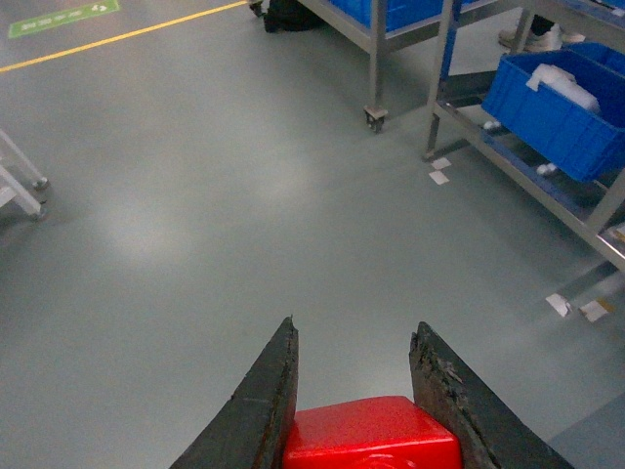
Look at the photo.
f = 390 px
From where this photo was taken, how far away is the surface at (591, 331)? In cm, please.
The depth is 107.3 centimeters.
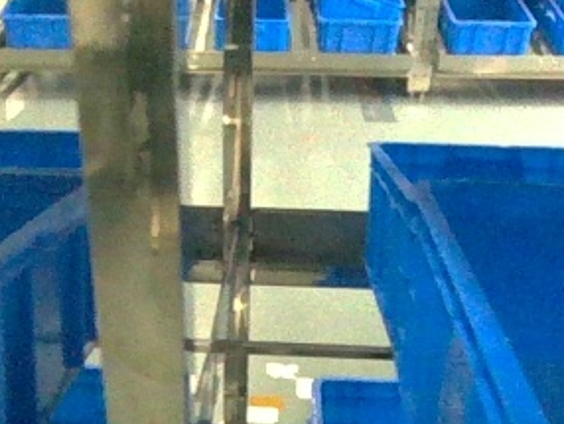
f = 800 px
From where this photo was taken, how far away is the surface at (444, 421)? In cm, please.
The depth is 46.8 centimeters.
